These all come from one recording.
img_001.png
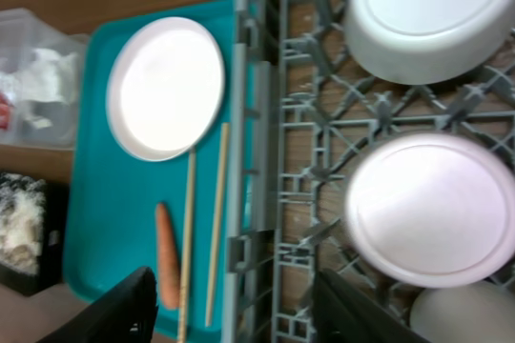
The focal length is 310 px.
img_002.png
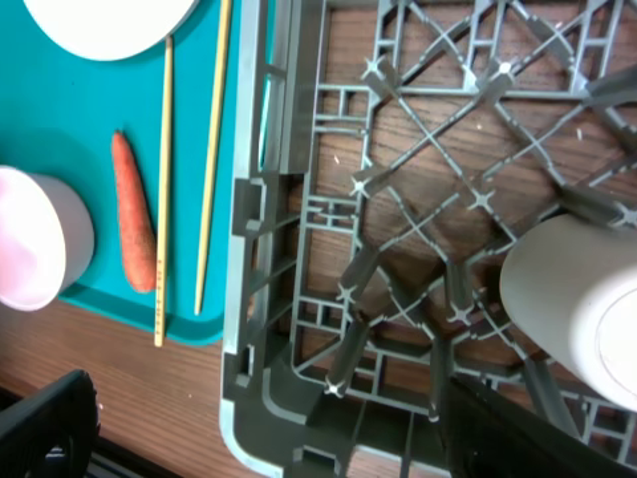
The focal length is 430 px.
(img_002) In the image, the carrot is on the left.
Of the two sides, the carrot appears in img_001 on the left.
